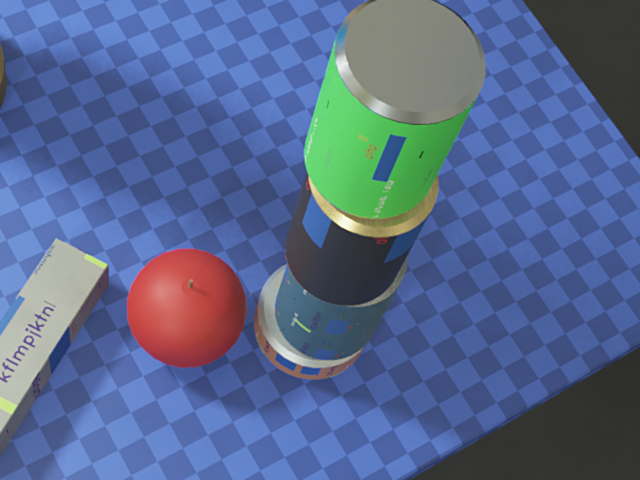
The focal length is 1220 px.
**Question:** Distance of the can near [392, 105] from the lens? Tell me briefly.
**Answer:** I'd estimate 56.5 cm.

**Question:** Based on this photo, what's the distance between the surface at [409, 274] and the can near [392, 105]? Tell me briefly.
**Answer:** Roughly 38.4 cm in a straight line.

**Question:** the depth at the surface at [472, 370]? Tell me briefly.
**Answer:** I'd say 91.2 cm.

**Question:** Which one is less deep in the scene, the surface at [28, 391] or the surface at [496, 245]? Tell me briefly.
**Answer:** The surface at [28, 391], I think.

**Question:** How far does the surface at [615, 218] lie from the point of view of this shot? Tell me briefly.
**Answer:** It's about 98.7 cm away.

**Question:** Where along the depth axis is the surface at [36, 19], counting from the camera? Tell me briefly.
**Answer:** I'd estimate 98.2 cm.

**Question:** How far away does the surface at [104, 282] sit from the point where this was shot? Tell me briefly.
**Answer:** Depth: 87.8 cm.

